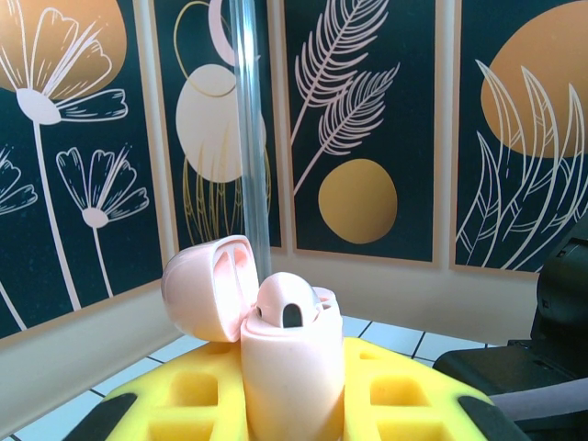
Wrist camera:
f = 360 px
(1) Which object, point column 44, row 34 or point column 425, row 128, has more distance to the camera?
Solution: Point column 425, row 128.
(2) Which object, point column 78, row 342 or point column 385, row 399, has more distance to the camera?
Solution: Point column 78, row 342.
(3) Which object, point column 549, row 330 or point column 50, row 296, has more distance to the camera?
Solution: Point column 50, row 296.
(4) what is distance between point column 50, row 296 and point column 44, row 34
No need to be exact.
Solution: About 36 cm.
